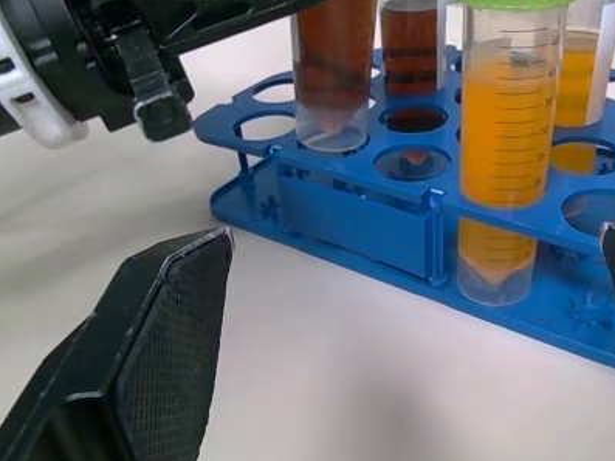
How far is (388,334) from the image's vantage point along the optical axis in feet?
0.69

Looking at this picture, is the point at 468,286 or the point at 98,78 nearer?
the point at 98,78

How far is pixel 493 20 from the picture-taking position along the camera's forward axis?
0.15 m

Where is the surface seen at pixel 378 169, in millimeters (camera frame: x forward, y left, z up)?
(221, -26, 22)

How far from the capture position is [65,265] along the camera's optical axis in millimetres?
267

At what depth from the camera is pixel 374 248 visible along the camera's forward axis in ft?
0.76

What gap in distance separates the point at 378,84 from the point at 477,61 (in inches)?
4.41

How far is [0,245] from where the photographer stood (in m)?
0.28

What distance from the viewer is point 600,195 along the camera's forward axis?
19.5 centimetres

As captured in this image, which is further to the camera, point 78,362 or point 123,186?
point 123,186

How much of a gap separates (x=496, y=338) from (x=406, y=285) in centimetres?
4.0

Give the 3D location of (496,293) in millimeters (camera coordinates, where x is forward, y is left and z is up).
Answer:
(207, -66, -22)

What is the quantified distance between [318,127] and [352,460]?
117 mm

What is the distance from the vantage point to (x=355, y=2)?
0.634 ft

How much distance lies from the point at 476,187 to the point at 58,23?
0.12m

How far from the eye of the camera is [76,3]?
0.527 feet

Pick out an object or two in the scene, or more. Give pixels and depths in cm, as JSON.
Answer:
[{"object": "blue rack", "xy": [371, 206], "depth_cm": 22.1}]

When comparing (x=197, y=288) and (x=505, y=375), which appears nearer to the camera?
(x=197, y=288)
